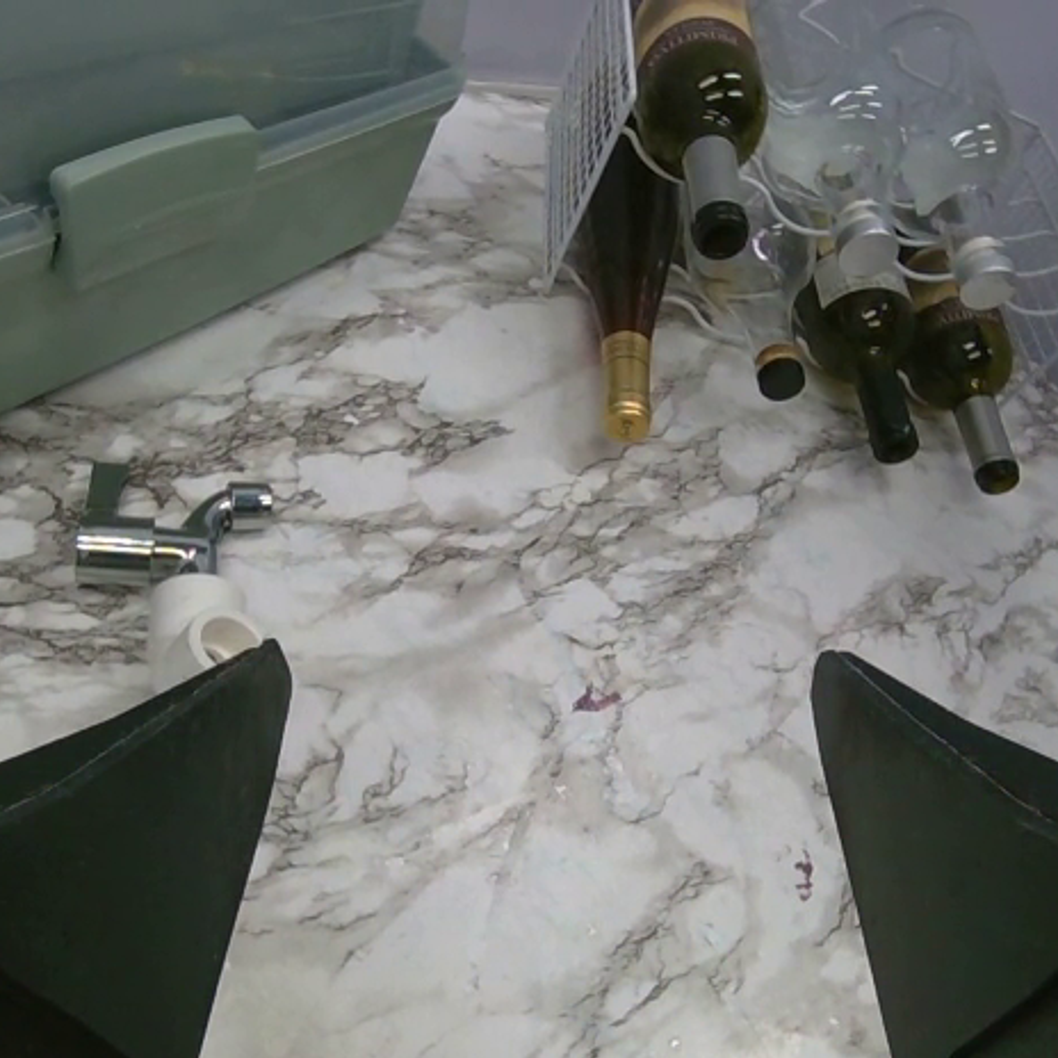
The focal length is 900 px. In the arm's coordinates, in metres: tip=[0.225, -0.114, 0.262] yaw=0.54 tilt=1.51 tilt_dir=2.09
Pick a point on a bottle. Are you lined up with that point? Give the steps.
Bottle: pixel (701, 80)
Spot straight below the gripper: (332, 970)
Offset right in the picture ≈ 0.100 m
Offset up in the picture ≈ 0.419 m
Picture right, in the arm's axes = (cos(yaw), sin(yaw)) = (cos(0.54), sin(0.54)) = (0.858, 0.514)
Picture up, in the arm's axes = (-sin(yaw), cos(yaw)) = (-0.514, 0.858)
Move = offset right · picture right + offset up · picture up = 0.100 · (0.858, 0.514) + 0.419 · (-0.514, 0.858) = (-0.130, 0.411) m
Target = tip + move = (0.225, -0.114) + (-0.130, 0.411) = (0.095, 0.297) m
Length of the move = √((-0.130)² + 0.411²) = 0.431 m
Lined up (within 0.02 m)? 0.431 ≥ 0.02, so no
